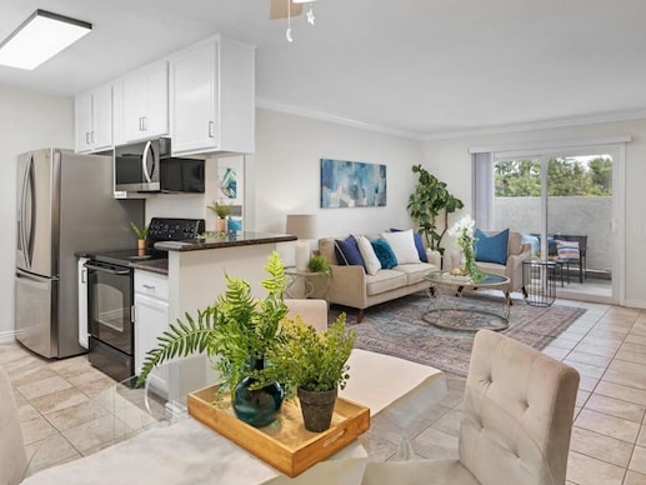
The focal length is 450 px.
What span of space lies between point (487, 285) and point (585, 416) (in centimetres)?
191

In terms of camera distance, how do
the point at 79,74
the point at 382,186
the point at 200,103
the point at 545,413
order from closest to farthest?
1. the point at 545,413
2. the point at 200,103
3. the point at 79,74
4. the point at 382,186

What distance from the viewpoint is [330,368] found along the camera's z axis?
3.32 ft

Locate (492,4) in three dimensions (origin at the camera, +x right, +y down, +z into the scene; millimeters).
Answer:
(968, -1363, 2650)

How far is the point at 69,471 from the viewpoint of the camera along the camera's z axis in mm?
977

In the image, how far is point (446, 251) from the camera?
7.50 metres

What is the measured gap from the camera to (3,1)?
2.39 meters

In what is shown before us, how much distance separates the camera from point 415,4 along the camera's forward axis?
2.60m

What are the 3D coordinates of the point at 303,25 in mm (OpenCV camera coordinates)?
(-129, -1363, 2841)

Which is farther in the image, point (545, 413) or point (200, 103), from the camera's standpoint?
point (200, 103)

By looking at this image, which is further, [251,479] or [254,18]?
[254,18]

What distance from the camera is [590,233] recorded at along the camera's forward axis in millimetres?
6359

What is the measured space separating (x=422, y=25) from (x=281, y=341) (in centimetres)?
257

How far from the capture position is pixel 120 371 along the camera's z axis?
3.21 metres

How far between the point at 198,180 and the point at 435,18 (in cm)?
203

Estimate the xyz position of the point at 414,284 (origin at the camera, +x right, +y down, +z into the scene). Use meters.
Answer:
(1.15, 0.53, 5.79)

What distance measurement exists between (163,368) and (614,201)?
20.7 ft

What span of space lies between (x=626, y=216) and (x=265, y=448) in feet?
21.3

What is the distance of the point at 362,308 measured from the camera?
5.05m

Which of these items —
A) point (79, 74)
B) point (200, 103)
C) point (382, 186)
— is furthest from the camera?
point (382, 186)

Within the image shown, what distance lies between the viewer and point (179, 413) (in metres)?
1.31

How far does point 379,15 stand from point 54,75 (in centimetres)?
272

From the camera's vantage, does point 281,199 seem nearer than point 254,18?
No
